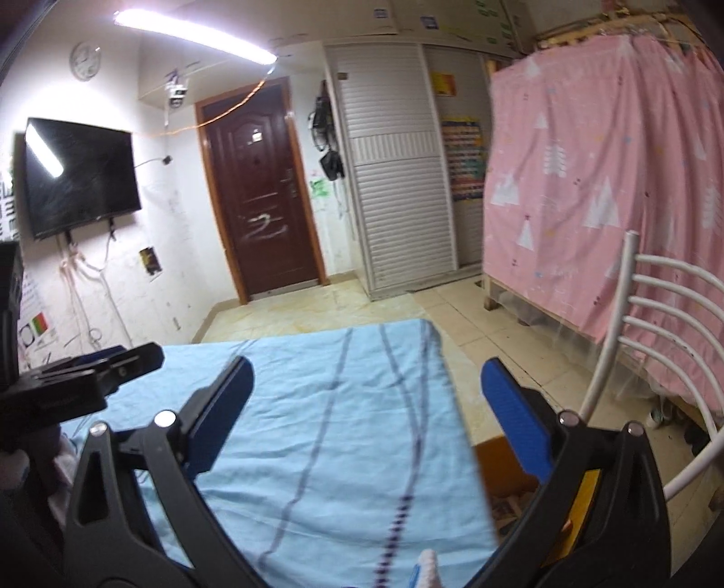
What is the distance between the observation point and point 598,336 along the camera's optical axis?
821 millimetres

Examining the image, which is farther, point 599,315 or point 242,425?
point 599,315

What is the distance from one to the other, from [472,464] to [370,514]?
8.2 centimetres

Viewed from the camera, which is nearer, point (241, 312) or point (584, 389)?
point (584, 389)

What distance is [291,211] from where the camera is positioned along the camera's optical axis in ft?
7.978

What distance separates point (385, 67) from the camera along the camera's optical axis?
1.582 m

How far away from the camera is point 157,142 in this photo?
158.7cm

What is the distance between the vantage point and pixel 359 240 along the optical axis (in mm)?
2002

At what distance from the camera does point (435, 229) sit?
208.0cm

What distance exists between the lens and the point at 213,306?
247.1cm

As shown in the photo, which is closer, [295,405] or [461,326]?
[295,405]

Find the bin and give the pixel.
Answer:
[584,498]

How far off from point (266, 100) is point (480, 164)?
77.79 inches

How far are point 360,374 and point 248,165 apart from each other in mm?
2496

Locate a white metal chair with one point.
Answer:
(619, 309)

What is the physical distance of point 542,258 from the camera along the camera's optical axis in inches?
45.46

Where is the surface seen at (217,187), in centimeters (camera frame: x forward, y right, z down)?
(218.7, -136.3, -89.8)

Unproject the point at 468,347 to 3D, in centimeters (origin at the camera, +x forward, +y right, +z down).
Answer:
(143.5, 55.9, 34.1)

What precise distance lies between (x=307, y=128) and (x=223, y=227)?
3.859 ft
